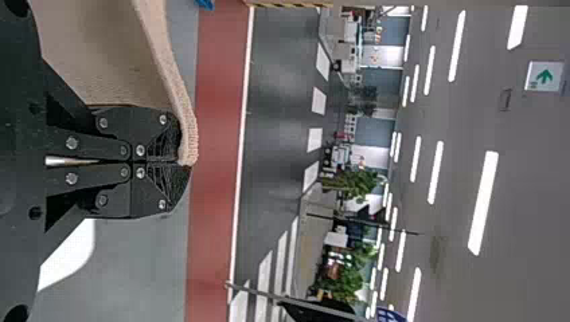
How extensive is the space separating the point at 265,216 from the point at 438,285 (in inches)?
121.51

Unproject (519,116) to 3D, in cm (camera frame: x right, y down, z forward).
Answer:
(235.2, -44.8, 295.3)

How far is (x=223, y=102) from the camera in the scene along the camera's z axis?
2520 mm

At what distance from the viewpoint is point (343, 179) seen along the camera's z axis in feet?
29.390

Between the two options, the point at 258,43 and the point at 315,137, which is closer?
the point at 258,43

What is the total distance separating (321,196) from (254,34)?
20.937 feet

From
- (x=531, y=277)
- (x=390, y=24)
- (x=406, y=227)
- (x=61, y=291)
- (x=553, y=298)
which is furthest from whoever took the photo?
(x=390, y=24)

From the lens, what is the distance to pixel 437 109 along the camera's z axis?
21.221ft

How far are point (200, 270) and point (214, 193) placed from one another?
662mm

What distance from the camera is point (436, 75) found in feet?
23.093

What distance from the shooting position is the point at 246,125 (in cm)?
306.0

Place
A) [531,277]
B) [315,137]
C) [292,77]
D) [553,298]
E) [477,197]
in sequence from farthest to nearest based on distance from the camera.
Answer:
[315,137], [292,77], [477,197], [531,277], [553,298]

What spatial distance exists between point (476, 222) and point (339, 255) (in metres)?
9.141

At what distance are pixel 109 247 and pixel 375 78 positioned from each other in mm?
12672

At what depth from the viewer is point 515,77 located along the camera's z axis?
3141 mm

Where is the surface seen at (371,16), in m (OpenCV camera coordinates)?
(3.010, -5.242, 10.612)

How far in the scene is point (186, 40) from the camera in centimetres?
192.0

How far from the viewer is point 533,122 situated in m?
2.705

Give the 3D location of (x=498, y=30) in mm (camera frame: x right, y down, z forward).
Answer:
(2721, -1694, 3770)

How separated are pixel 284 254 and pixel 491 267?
3380 millimetres

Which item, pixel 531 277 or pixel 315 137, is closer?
pixel 531 277

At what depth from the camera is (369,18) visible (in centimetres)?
1064.7

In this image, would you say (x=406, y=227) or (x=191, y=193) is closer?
(x=191, y=193)
